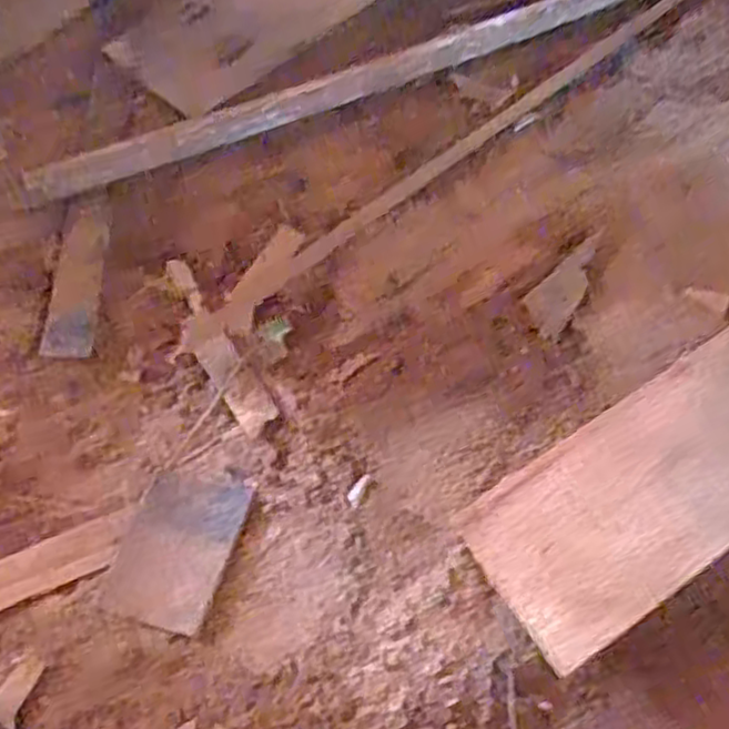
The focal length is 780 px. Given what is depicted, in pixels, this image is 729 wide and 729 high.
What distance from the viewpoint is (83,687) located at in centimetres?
48.5

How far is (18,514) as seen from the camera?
0.55 meters

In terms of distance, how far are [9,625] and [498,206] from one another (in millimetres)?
465

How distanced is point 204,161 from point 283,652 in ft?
1.27

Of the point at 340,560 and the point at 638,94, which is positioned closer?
the point at 340,560

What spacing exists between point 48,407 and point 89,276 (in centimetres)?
10.6

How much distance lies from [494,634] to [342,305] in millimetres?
260

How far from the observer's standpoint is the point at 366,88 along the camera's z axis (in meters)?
0.69

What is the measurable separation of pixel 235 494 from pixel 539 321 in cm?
25.7

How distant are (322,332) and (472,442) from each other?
0.14 meters

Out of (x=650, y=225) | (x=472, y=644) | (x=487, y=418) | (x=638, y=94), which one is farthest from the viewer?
(x=638, y=94)

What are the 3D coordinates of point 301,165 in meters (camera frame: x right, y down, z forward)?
(-0.053, -0.166, 0.655)

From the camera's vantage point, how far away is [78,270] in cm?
61.4

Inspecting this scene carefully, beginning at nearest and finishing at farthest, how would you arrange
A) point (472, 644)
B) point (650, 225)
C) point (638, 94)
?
point (472, 644), point (650, 225), point (638, 94)

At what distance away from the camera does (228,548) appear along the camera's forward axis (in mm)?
521

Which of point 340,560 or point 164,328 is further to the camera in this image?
point 164,328

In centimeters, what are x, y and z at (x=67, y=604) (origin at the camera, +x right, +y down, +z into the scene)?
(-19.0, 15.3, 50.7)

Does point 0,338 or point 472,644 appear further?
point 0,338

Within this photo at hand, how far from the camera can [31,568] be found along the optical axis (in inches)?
20.59

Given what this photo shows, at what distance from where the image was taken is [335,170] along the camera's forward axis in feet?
2.14

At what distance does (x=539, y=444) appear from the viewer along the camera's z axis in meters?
0.54

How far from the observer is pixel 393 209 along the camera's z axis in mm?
627

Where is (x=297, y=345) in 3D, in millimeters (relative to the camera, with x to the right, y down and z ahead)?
(-50, -14, 591)
